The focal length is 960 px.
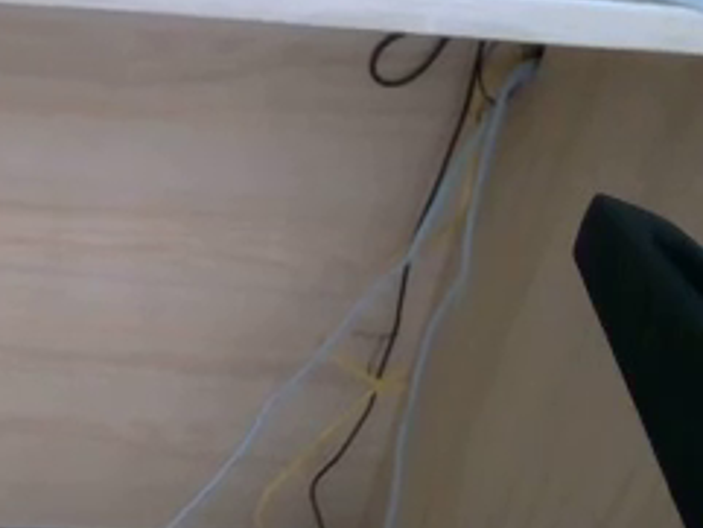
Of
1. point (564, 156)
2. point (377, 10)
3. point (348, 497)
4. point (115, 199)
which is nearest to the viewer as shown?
point (377, 10)

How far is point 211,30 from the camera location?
0.843 metres

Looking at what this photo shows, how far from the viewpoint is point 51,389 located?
3.511ft

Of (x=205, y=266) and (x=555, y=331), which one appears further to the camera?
(x=205, y=266)

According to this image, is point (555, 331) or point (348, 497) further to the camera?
point (348, 497)

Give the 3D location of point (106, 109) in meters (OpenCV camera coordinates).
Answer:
(-0.229, -0.144, 0.863)

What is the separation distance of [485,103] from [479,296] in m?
0.182

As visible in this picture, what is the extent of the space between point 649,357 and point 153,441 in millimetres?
1073

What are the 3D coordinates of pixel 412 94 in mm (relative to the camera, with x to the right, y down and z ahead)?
(52, -156, 916)

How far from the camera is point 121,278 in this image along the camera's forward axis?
986 mm

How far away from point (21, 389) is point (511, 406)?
1.812 feet

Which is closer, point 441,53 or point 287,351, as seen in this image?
point 441,53

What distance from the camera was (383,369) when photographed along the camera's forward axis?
110.6cm

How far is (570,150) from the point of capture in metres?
0.805

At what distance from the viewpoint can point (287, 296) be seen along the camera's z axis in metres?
1.032

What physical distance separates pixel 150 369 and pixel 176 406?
0.068 metres

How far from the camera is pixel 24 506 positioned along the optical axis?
1188 mm

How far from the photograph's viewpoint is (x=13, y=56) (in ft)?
2.664

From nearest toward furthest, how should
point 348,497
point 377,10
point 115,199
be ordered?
1. point 377,10
2. point 115,199
3. point 348,497

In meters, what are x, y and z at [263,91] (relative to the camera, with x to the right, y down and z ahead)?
(-0.084, -0.158, 0.886)

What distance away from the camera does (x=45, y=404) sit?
1.082 meters

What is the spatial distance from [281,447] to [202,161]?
0.413 metres

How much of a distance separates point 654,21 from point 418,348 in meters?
0.708
